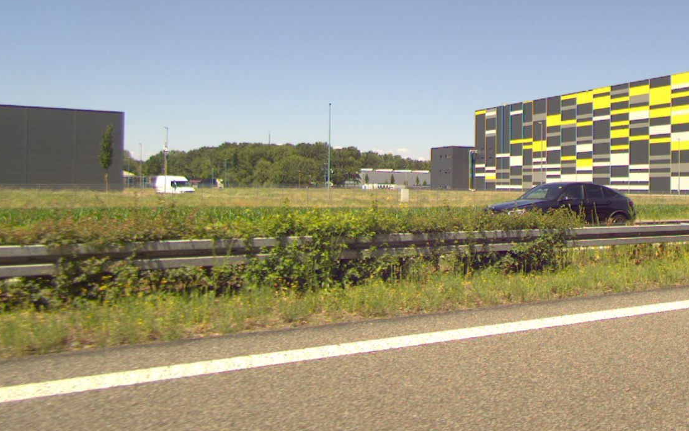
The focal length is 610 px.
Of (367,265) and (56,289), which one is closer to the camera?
(56,289)

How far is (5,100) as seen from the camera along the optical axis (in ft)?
234

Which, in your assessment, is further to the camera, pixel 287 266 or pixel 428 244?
pixel 428 244

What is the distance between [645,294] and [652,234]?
3558 millimetres

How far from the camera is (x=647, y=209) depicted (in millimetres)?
11028

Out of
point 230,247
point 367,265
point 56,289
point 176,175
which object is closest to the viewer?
point 56,289

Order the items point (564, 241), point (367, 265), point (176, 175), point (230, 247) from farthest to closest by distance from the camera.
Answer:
point (176, 175)
point (564, 241)
point (367, 265)
point (230, 247)

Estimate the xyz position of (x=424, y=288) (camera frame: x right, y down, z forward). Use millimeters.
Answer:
(1010, 866, 7619)

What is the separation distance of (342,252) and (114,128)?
7302cm

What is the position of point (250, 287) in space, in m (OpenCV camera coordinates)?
(-1.06, 0.80, 7.40)

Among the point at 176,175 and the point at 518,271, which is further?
the point at 176,175

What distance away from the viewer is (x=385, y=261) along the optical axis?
8.18 metres

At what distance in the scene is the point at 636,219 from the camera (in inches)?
430

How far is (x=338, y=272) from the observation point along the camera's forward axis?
8091mm

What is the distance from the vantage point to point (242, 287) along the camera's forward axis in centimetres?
749

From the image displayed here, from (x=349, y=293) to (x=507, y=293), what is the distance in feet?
6.60

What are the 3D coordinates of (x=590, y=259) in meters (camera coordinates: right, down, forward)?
(4.19, 0.73, 9.99)

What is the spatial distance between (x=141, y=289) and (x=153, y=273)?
362 millimetres

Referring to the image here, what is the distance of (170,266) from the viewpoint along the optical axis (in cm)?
725

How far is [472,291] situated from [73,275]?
4.38m

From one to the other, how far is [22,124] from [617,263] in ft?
244

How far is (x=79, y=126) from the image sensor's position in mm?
74057

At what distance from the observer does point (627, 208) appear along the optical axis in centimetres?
1093
